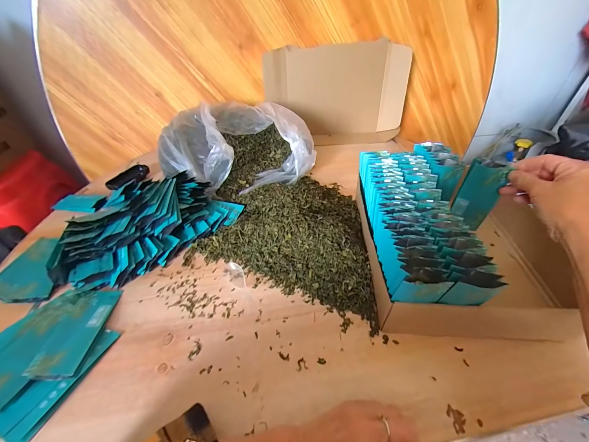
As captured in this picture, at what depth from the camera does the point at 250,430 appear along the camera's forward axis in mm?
286

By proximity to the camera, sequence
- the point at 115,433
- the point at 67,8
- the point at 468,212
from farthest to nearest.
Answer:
the point at 67,8, the point at 468,212, the point at 115,433

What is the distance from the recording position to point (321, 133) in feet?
2.93

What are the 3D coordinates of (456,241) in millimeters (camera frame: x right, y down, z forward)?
(208, 27, 321)

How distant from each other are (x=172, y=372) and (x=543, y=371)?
0.48 metres

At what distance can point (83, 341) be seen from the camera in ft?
1.16

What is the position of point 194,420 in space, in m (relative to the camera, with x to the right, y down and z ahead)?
(-0.108, 0.216, 0.269)

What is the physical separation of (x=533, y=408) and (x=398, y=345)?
0.499 feet

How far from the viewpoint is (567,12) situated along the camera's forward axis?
98.9cm

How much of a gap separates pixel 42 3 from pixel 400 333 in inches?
43.35

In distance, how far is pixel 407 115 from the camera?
90.1 cm

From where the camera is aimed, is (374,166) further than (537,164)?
Yes

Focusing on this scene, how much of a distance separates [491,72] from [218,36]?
89.4 centimetres

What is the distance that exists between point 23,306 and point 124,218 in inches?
7.66

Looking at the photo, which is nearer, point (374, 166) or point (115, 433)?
point (115, 433)

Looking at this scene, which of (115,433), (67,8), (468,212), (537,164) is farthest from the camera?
(67,8)

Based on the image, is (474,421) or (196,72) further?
(196,72)

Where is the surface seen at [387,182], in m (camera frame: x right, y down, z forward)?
(0.156, -0.064, 0.419)

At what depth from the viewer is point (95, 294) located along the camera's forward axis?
0.41m

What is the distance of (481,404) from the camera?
30.1 cm

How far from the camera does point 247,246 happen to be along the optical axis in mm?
477

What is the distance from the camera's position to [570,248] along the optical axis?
0.27 metres

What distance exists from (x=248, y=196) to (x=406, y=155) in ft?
1.13
